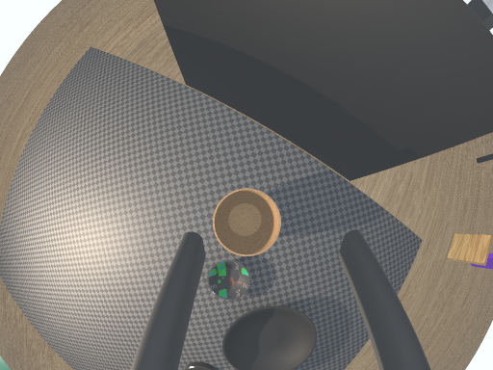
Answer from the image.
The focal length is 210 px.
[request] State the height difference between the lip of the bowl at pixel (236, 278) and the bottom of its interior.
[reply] approximately 2.7 centimeters
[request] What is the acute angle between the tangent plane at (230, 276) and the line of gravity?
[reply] approximately 90 deg
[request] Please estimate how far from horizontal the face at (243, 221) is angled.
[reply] approximately 0 deg
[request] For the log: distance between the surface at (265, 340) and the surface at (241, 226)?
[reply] approximately 26.6 centimeters
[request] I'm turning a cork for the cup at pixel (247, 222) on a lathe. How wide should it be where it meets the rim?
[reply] approximately 9.3 centimeters
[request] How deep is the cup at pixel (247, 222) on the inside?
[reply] approximately 11.1 centimeters
